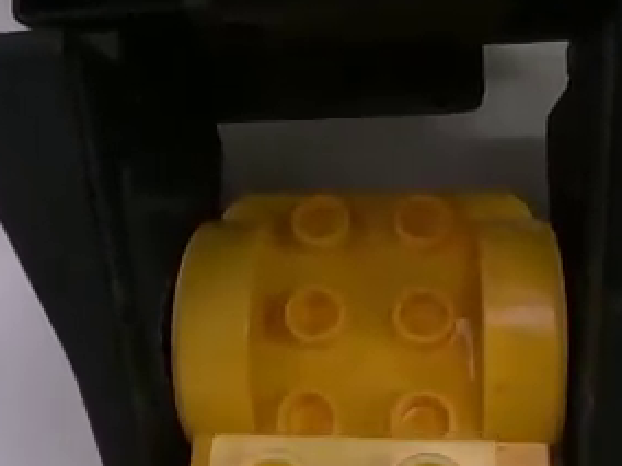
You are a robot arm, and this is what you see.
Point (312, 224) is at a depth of 11.7 cm.
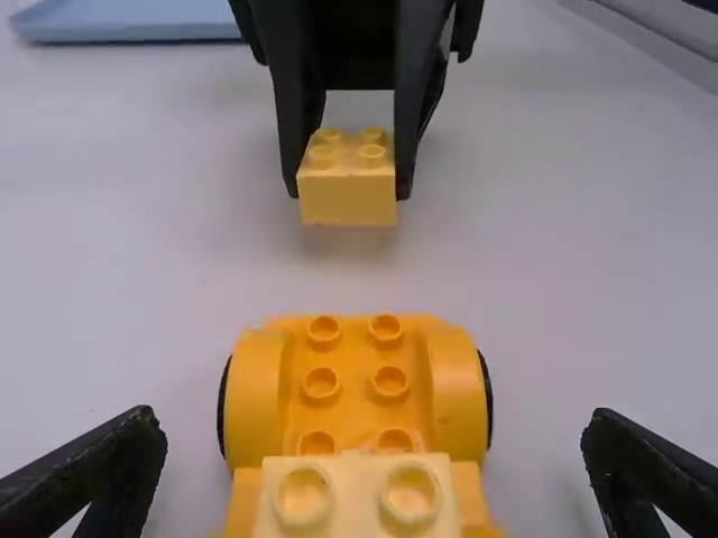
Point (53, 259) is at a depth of 16.8 cm.
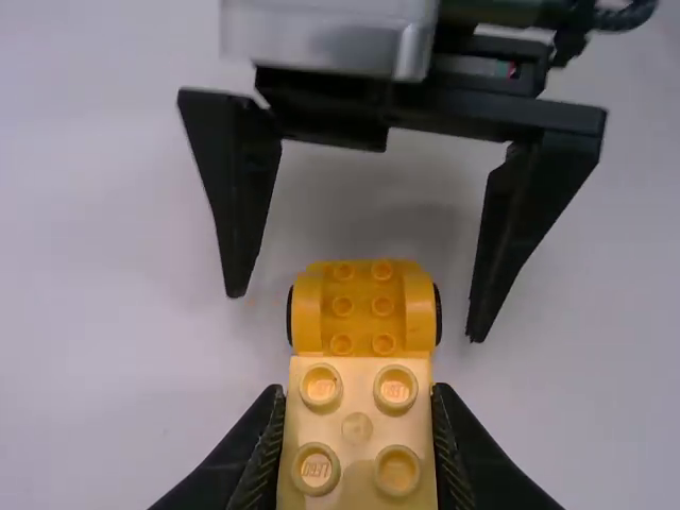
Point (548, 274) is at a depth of 19.7 cm.
